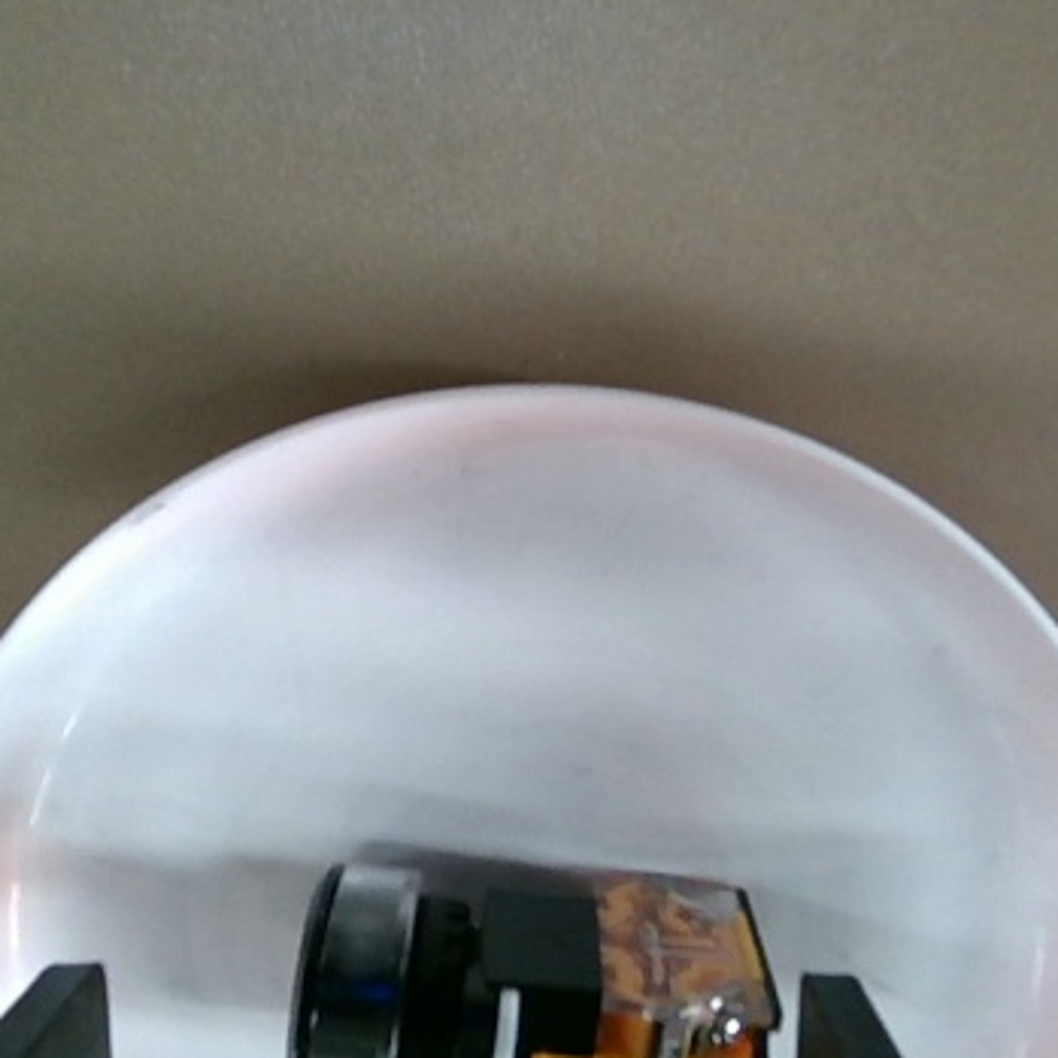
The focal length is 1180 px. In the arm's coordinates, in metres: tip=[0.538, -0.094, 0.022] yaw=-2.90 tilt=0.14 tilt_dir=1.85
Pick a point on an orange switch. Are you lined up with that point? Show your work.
Orange switch: pixel (535, 1017)
Spot straight below the gripper: (463, 1002)
Offset right in the picture ≈ 0.009 m
Offset up in the picture ≈ 0.001 m
Picture right, in the arm's axes = (cos(yaw), sin(yaw)) = (cos(-2.90), sin(-2.90)) = (-0.971, -0.239)
Picture up, in the arm's axes = (-sin(yaw), cos(yaw)) = (0.239, -0.971)
Move = offset right * picture right + offset up * picture up = 0.009 * (-0.971, -0.239) + 0.001 * (0.239, -0.971) = (-0.008, -0.003) m
New position = tip + move = (0.538, -0.094) + (-0.008, -0.003) = (0.530, -0.097) m
Length of the move = sqrt((-0.008)^2 + (-0.003)^2) = 0.009 m
Lined up (within 0.02 m)? 0.009 < 0.02, so yes
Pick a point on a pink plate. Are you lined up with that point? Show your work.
Pink plate: pixel (535, 601)
Spot straight below the gripper: (463, 1002)
Offset right in the picture ≈ 0.010 m
Offset up in the picture ≈ 0.051 m
Picture right, in the arm's axes = (cos(yaw), sin(yaw)) = (cos(-2.90), sin(-2.90)) = (-0.971, -0.239)
Picture up, in the arm's axes = (-sin(yaw), cos(yaw)) = (0.239, -0.971)
Move = offset right * picture right + offset up * picture up = 0.010 * (-0.971, -0.239) + 0.051 * (0.239, -0.971) = (0.002, -0.052) m
New position = tip + move = (0.538, -0.094) + (0.002, -0.052) = (0.540, -0.146) m
Length of the move = sqrt(0.002^2 + (-0.052)^2) = 0.052 m
Lined up (within 0.02 m)? 0.052 >= 0.02, so no
